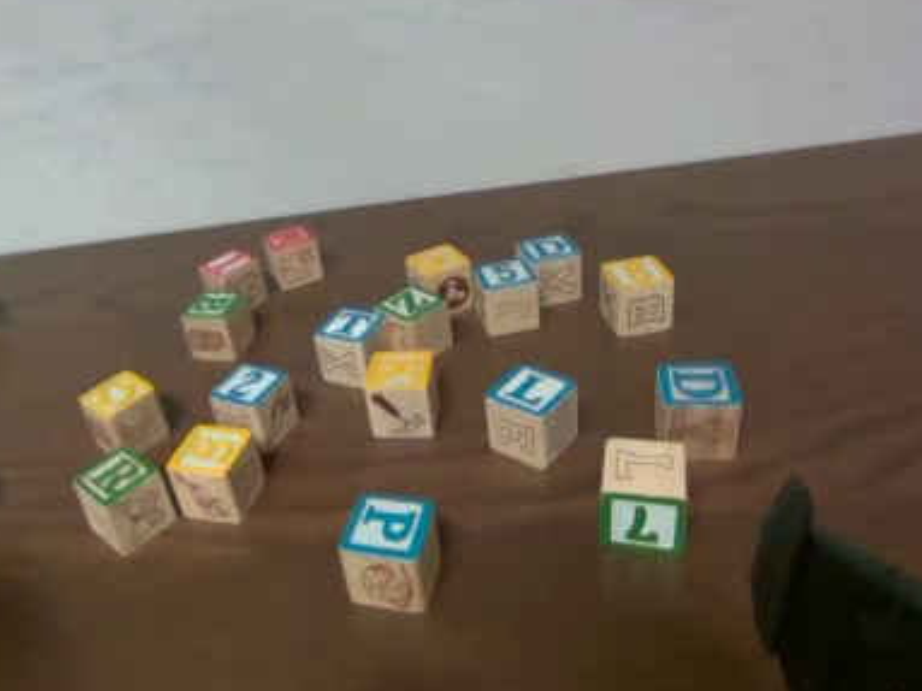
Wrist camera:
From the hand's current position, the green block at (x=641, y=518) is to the right.
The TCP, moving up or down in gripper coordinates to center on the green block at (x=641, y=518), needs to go 116 mm down.
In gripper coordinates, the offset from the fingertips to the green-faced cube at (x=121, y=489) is 101 mm left, 131 mm down and 197 mm forward.
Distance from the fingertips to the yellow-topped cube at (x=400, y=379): 271 mm.
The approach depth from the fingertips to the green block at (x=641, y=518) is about 162 mm.
